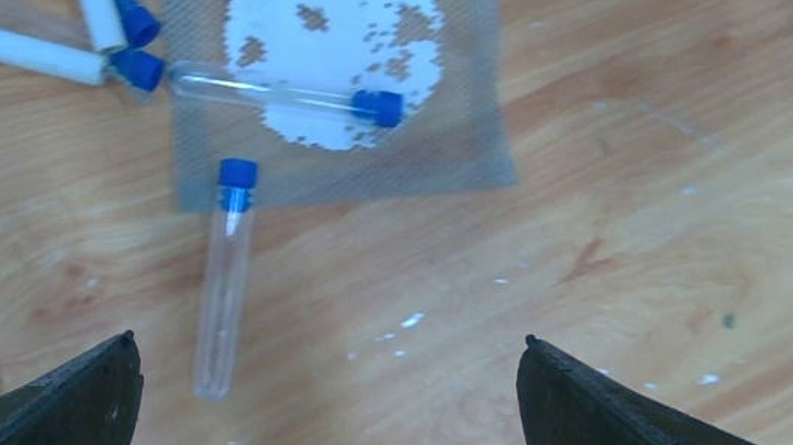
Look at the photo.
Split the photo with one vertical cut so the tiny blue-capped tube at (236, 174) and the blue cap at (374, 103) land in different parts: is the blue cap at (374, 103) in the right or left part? right
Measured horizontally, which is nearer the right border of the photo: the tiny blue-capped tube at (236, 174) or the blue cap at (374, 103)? the blue cap
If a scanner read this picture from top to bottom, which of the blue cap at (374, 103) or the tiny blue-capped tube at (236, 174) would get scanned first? the blue cap
